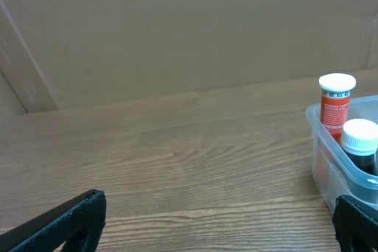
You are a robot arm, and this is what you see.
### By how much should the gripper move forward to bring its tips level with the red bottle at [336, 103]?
15.2 centimeters

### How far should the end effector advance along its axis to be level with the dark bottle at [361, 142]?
10.2 centimeters

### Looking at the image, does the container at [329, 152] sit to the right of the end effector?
Yes

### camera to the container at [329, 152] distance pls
22.9 centimeters

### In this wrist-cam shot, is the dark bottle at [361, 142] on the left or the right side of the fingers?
Right

